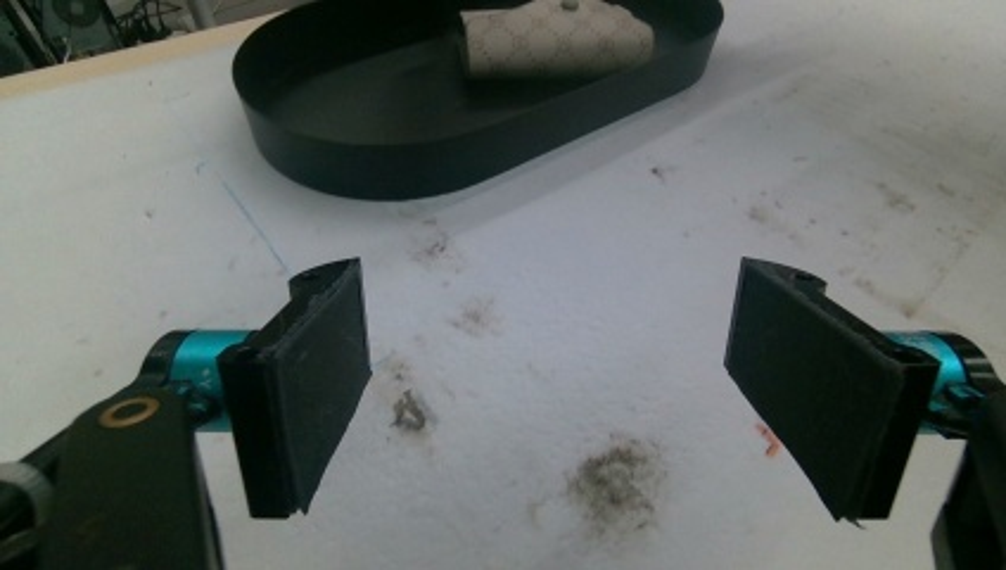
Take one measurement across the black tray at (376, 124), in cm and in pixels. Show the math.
Real size ≈ 21.9 cm
Edges: (243, 99), (656, 99)
Size in pixels = 656 − 243 = 413 px
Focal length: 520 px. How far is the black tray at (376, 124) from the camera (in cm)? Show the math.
Distance = focal length × real size ÷ size in pixels = 520 × 21.9 ÷ 413 = 27.6 cm
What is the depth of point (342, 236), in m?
0.219
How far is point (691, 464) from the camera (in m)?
0.161
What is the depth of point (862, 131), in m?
0.292
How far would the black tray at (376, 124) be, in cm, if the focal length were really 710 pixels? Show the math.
Distance = focal length × real size ÷ size in pixels = 710 × 21.9 ÷ 413 = 37.6 cm
